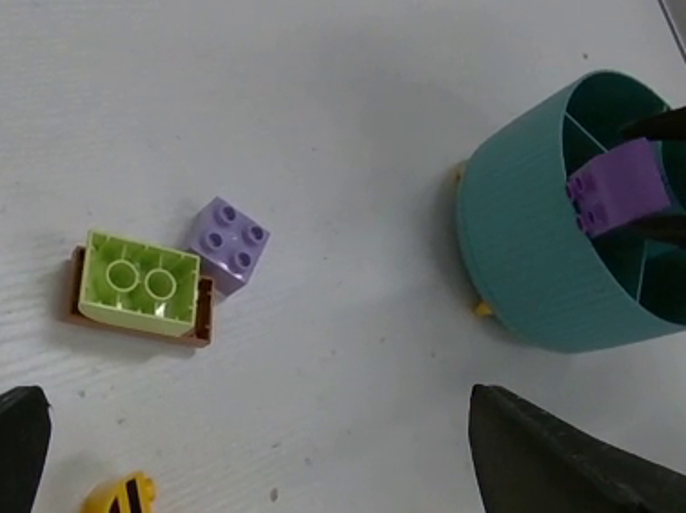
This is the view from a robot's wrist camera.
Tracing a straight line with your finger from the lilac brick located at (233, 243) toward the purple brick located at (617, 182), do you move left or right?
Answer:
Right
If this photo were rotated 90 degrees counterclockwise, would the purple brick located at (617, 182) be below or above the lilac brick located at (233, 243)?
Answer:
Above
